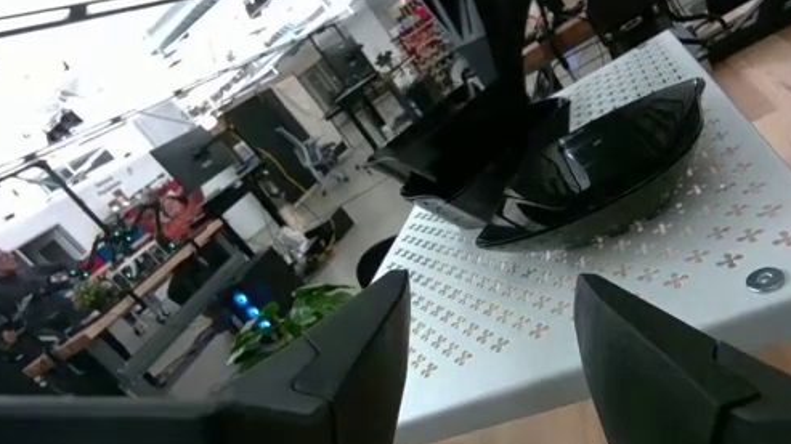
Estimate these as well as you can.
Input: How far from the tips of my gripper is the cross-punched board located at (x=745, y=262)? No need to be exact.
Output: 4 in.
